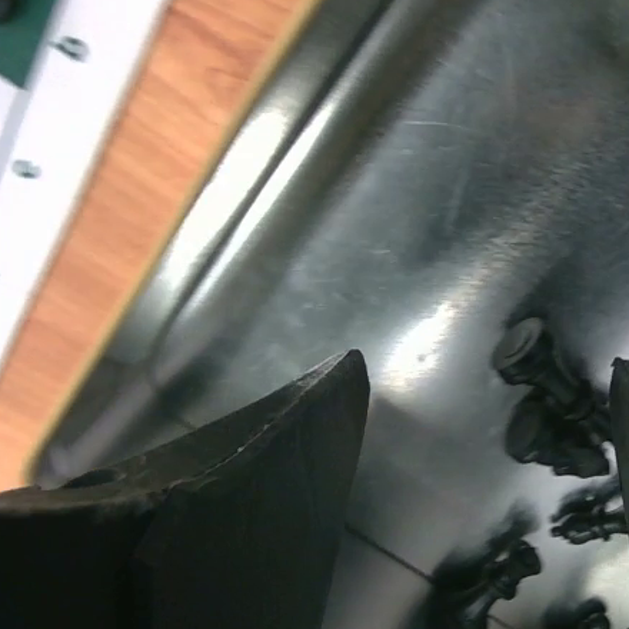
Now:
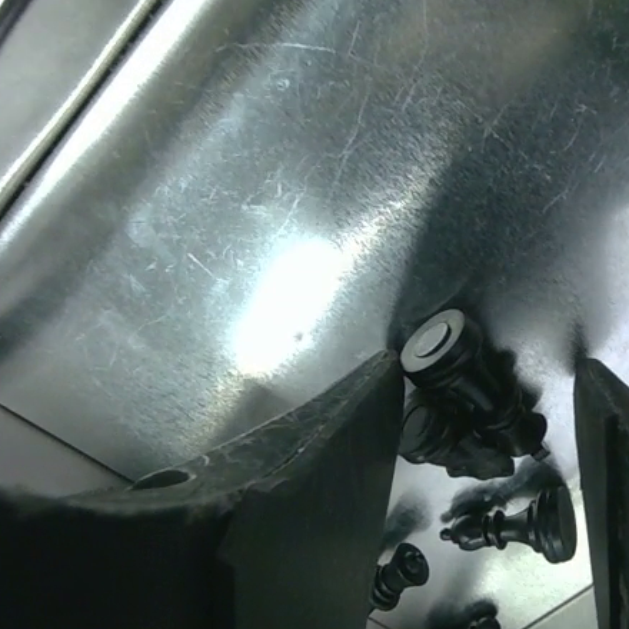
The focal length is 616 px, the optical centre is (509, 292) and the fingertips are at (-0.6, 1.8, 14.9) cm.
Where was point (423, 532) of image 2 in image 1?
[536, 531]
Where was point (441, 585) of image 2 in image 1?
[554, 583]
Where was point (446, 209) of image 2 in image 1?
[538, 241]
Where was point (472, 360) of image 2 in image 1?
[549, 359]
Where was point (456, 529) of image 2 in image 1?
[565, 526]
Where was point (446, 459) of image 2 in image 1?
[550, 459]
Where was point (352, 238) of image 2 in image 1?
[462, 271]
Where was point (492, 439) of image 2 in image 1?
[587, 439]
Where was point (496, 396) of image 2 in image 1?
[575, 391]
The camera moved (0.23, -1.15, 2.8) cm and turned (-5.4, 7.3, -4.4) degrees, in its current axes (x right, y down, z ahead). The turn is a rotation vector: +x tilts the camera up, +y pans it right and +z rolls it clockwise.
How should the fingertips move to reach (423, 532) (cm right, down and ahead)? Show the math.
Match in image 1: (536, 531)
Lens distortion: small
Without the rotation = (536, 531) rotated by (5.4, -7.3, 4.4) degrees = (442, 466)
Shift in y = 466 - 532 = -66 px
Pixels from centre = 466 - 292 = 174 px
Depth = (focal length * move down - pixels from centre * move ahead) / shift = (616 * (-1.15) - 174 * 2.8) / (-66) = (-708.4 - 487.2) / (-66) = -1195.6 / (-66) = 18.1 cm
Right of the camera = (x - centre x) * depth / focal length = (423 - 509) * 18.1 / 616 = -2.5 cm
Down from the camera = (y - centre y) * depth / focal length = (532 - 292) * 18.1 / 616 = 7.1 cm
Offset = (right, down, depth) - fingertips = (-2.5, 7.1, 18.1) - (-0.6, 1.8, 14.9) = (-1.9, 5.3, 3.2) cm
Between the fingers? no
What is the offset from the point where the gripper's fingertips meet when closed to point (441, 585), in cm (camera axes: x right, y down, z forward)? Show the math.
Match in image 1: (554, 583)
Lens distortion: small
Without the rotation = (554, 583) rotated by (5.4, -7.3, 4.4) degrees = (456, 515)
Shift in y = 515 - 585 = -70 px
Pixels from centre = 515 - 292 = 223 px
Depth = (focal length * move down - pixels from centre * move ahead) / shift = (616 * (-1.15) - 223 * 2.8) / (-70) = (-708.4 - 624.4) / (-70) = -1332.8 / (-70) = 19.0 cm
Right of the camera = (x - centre x) * depth / focal length = (441 - 509) * 19.0 / 616 = -2.1 cm
Down from the camera = (y - centre y) * depth / focal length = (585 - 292) * 19.0 / 616 = 9.0 cm
Offset = (right, down, depth) - fingertips = (-2.1, 9.0, 19.0) - (-0.6, 1.8, 14.9) = (-1.5, 7.2, 4.1) cm
Between the fingers? no
